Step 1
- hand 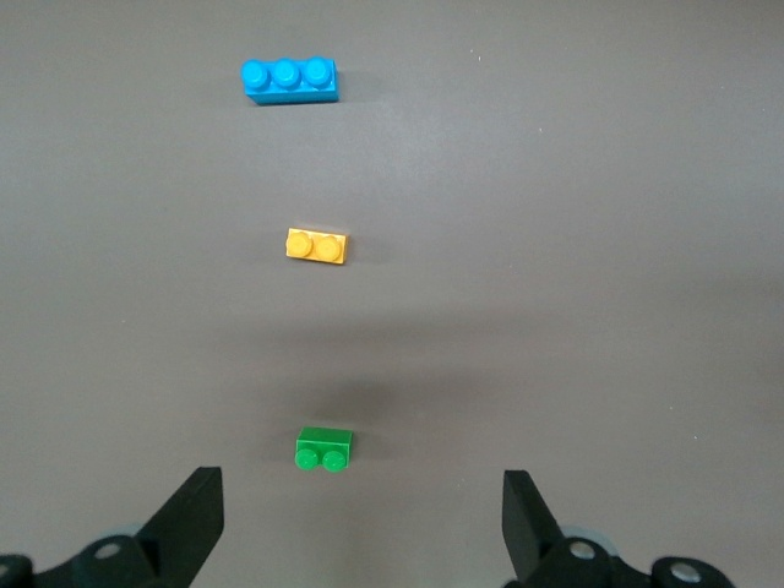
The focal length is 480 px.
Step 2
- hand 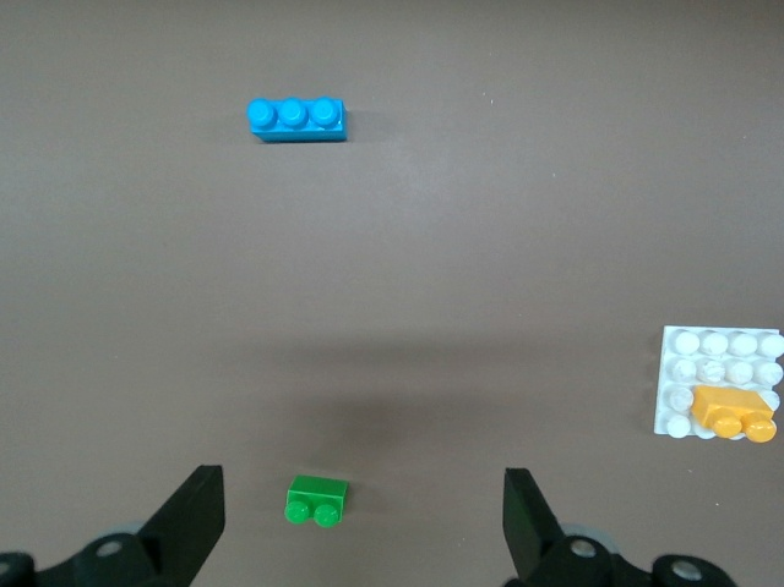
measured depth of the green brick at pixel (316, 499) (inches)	20.4
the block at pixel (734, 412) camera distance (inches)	19.2
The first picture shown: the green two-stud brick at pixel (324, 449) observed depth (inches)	21.7
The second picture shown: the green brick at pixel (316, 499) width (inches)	2.5
